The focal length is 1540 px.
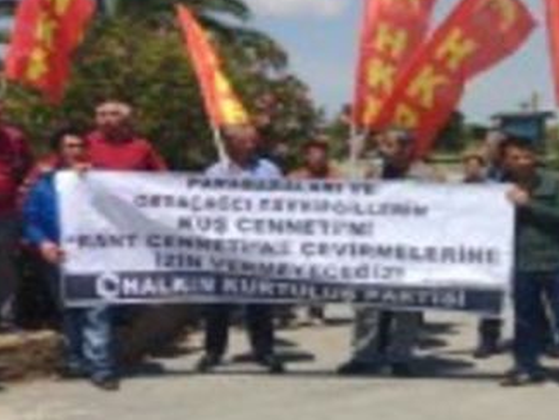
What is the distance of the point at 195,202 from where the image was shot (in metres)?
10.6

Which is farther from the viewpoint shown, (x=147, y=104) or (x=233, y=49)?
(x=233, y=49)

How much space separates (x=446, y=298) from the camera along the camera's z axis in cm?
1052

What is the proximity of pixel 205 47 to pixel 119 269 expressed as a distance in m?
3.63

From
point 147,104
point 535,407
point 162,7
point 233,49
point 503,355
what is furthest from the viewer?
point 162,7

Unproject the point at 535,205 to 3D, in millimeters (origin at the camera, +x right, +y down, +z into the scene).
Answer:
(1633, -30, 10070)

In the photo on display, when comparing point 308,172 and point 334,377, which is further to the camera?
point 308,172

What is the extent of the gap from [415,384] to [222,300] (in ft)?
4.62

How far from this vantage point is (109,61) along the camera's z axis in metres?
15.5

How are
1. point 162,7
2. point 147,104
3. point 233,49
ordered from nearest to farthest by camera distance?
point 147,104 < point 233,49 < point 162,7

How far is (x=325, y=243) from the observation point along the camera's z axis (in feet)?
34.8

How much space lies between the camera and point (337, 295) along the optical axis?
1061 centimetres

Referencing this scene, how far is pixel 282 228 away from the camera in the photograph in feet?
34.8

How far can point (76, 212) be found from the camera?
10.3 m

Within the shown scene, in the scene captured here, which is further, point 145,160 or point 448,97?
point 448,97

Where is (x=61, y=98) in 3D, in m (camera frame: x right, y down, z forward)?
(-1.99, -1.01, 13.92)

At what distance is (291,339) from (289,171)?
12.8 feet

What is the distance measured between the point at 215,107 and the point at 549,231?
12.7 feet

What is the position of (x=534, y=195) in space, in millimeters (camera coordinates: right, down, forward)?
(1635, -97, 10147)

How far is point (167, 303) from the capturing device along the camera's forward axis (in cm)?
1068

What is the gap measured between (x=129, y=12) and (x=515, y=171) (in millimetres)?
22227

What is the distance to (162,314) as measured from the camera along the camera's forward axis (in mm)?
11986

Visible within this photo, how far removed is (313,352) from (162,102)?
4.32 meters
